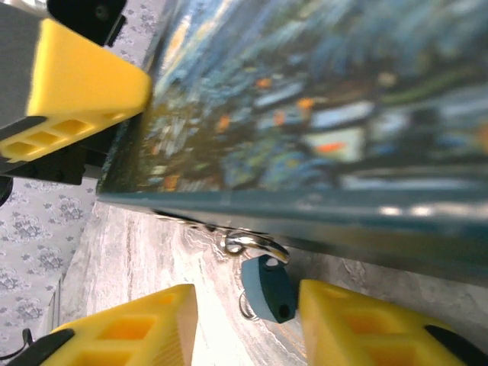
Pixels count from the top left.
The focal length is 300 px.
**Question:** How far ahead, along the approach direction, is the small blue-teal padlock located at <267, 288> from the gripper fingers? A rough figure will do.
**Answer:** Approximately 0.01 m

